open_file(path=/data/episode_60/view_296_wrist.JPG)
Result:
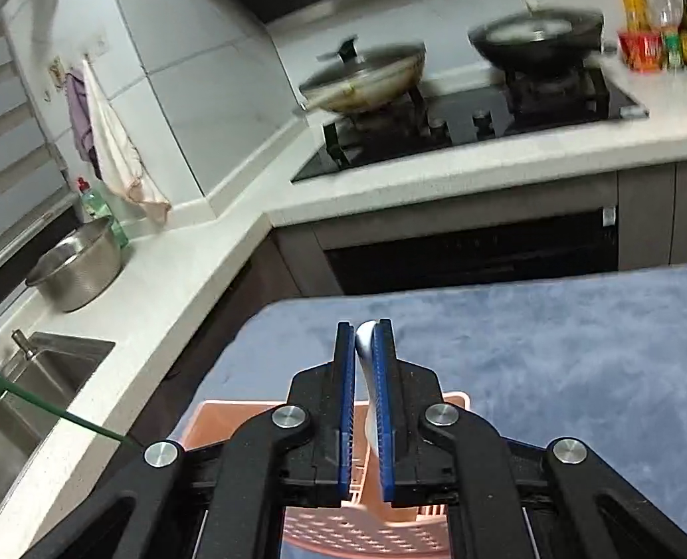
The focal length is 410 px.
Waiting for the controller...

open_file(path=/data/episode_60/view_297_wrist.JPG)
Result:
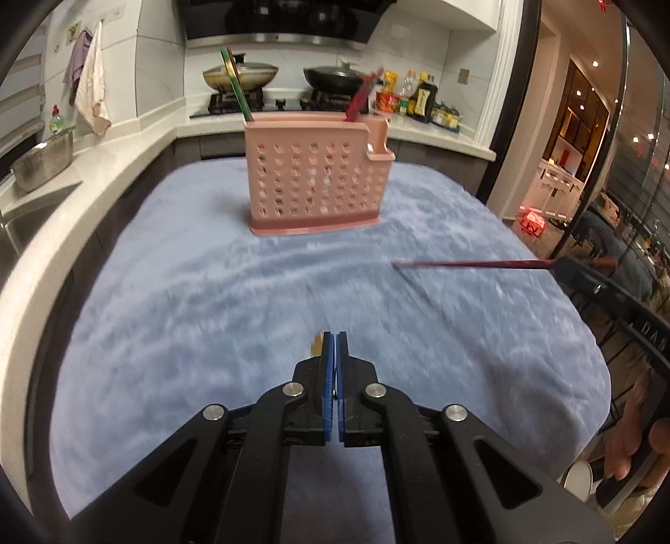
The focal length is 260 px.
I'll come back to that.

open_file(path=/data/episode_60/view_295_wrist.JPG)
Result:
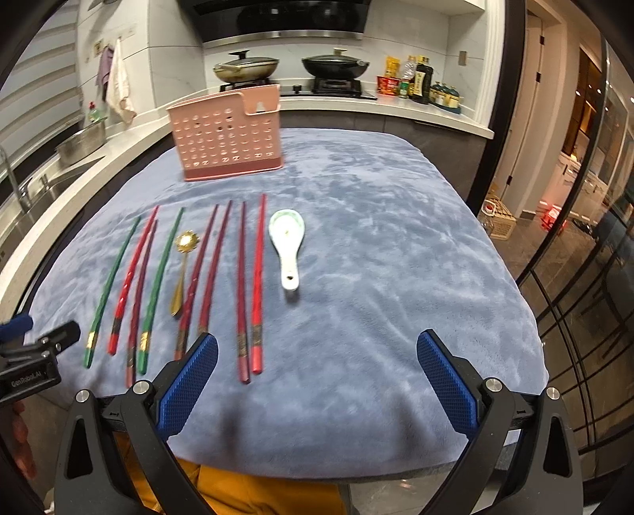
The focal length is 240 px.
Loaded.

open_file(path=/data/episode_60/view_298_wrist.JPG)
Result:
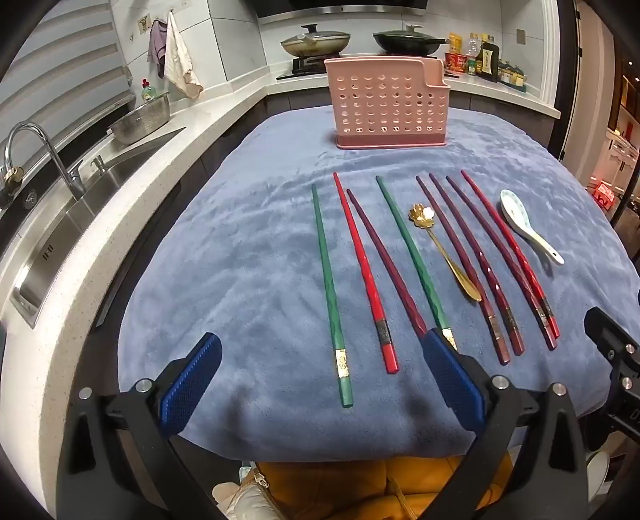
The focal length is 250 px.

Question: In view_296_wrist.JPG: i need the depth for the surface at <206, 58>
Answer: Roughly 86.6 centimeters

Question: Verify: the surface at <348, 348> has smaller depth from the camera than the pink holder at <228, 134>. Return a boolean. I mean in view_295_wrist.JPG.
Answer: True

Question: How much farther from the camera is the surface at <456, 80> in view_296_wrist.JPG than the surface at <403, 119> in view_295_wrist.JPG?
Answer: 24.9 centimeters

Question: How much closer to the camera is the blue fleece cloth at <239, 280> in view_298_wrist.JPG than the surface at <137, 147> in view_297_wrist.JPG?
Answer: 23.3 centimeters

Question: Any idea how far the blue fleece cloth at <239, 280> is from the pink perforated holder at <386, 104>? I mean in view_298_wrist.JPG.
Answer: Roughly 30.6 centimeters

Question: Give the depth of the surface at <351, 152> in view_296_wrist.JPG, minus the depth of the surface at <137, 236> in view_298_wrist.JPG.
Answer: 62.4 centimeters

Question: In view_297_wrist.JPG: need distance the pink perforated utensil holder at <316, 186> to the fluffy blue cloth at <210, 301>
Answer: Roughly 17.6 centimeters

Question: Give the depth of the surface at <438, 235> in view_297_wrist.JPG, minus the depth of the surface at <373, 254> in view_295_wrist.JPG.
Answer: 11.1 centimeters

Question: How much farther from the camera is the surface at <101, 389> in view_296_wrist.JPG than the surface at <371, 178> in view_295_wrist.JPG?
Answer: 15.3 centimeters

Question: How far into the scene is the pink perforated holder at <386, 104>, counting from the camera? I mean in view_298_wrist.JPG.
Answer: Roughly 29.6 centimeters

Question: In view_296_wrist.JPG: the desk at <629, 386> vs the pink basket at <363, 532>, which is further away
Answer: The desk

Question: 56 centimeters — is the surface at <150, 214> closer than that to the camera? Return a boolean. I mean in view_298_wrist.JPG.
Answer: True

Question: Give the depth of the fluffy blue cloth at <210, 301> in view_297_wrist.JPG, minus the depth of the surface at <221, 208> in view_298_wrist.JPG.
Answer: -6.2 centimeters

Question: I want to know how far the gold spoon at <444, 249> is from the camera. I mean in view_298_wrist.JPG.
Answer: Roughly 20.5 centimeters

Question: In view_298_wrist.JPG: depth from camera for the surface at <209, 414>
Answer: Roughly 14.0 centimeters

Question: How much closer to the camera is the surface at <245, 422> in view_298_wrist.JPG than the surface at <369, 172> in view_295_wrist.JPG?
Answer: 23.5 centimeters

